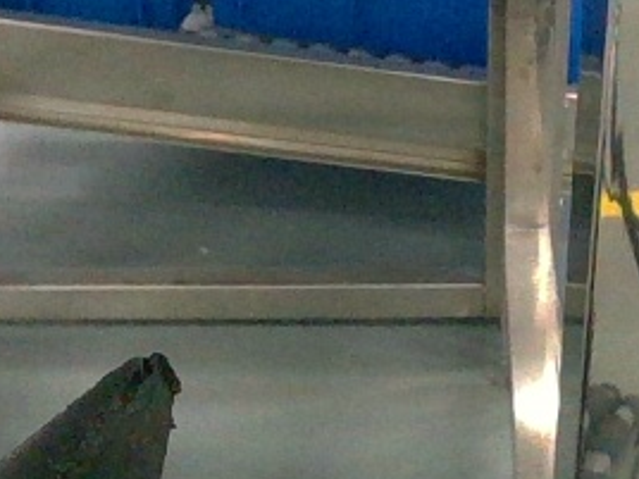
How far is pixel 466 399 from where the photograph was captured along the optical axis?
0.916 meters

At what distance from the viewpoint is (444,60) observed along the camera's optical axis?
0.908m

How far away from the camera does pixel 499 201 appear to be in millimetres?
831

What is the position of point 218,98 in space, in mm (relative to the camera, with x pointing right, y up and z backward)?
(-91, 130, -894)

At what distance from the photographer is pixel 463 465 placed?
850mm

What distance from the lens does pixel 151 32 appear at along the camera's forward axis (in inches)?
34.59

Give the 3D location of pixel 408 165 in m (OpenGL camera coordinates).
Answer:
(0.086, 0.071, -0.908)

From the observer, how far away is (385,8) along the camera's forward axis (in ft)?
2.899

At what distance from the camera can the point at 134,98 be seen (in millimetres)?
906

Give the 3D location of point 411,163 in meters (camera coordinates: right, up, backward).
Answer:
(0.088, 0.073, -0.905)

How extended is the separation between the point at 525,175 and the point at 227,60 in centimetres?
28.9

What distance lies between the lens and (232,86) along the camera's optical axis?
885mm

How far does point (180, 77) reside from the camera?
88.5 cm
